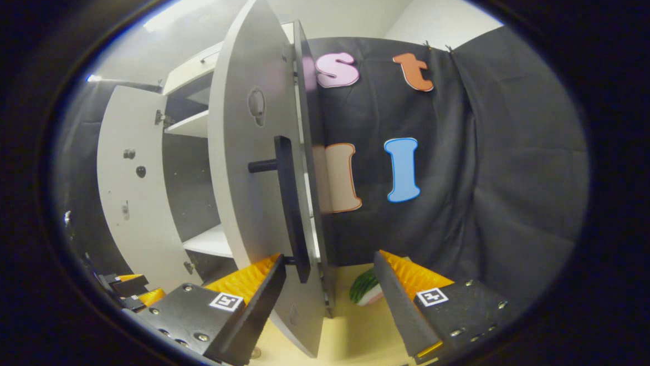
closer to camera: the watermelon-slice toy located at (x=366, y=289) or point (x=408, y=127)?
watermelon-slice toy located at (x=366, y=289)
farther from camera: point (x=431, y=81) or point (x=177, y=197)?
point (x=431, y=81)
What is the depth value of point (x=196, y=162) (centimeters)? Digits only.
61
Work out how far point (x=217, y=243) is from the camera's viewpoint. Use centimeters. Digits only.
48
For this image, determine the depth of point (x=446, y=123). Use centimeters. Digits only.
62
